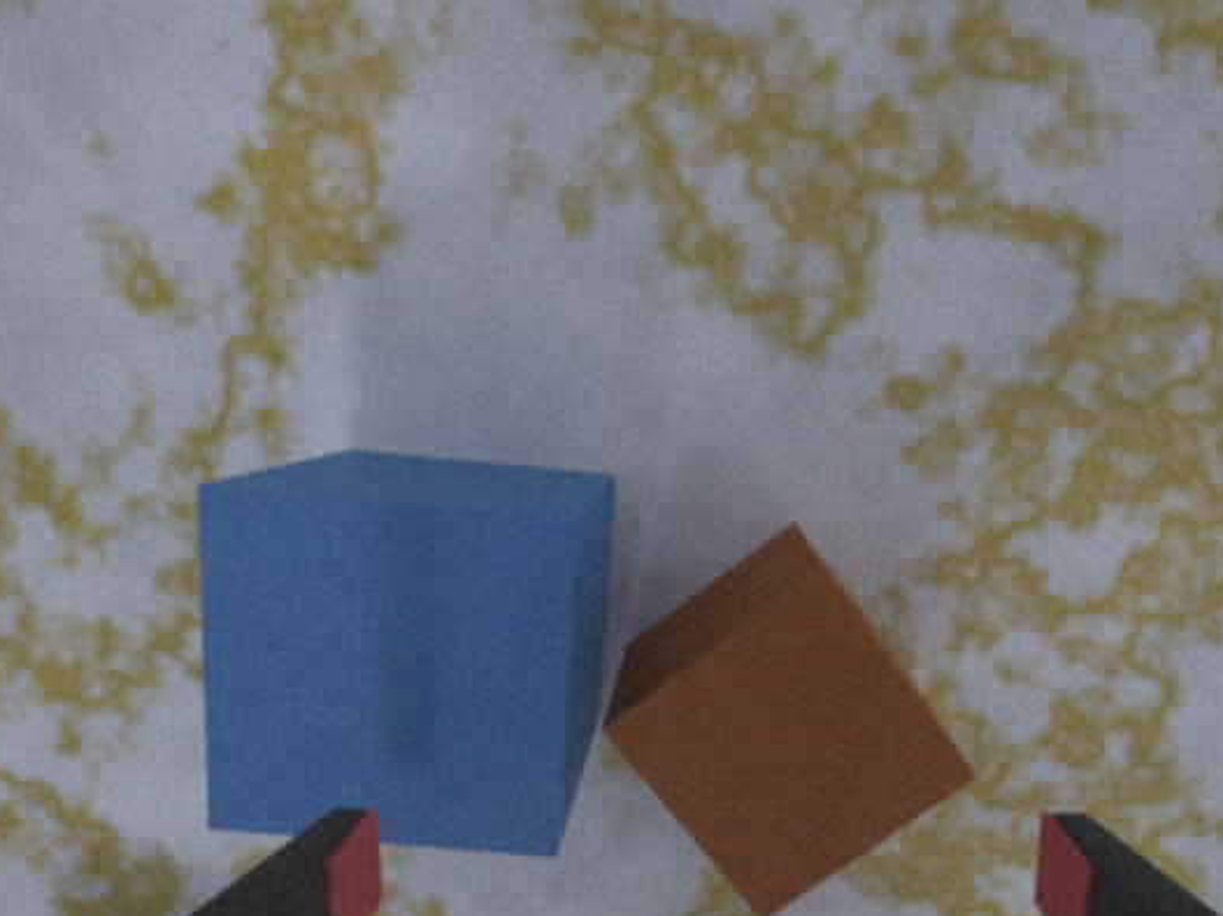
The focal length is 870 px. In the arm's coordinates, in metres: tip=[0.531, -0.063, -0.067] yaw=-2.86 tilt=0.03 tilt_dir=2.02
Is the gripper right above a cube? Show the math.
Cube: pixel (780, 726)
Going straight down, the gripper lands at: (709, 777)
Offset right in the image ≈ 0.012 m
Offset up in the image ≈ 0.010 m
Image right, in the arm's axes = (cos(yaw), sin(yaw)) = (cos(-2.86), sin(-2.86)) = (-0.961, -0.278)
Image up, in the arm's axes = (-sin(yaw), cos(yaw)) = (0.278, -0.961)
Move = offset right × image right + offset up × image up = 0.012 × (-0.961, -0.278) + 0.010 × (0.278, -0.961) = (-0.009, -0.013) m
Target = tip + move = (0.531, -0.063) + (-0.009, -0.013) = (0.522, -0.076) m
Length of the move = √((-0.009)² + (-0.013)²) = 0.016 m
Lined up (within 0.02 m)? 0.016 < 0.02, so yes
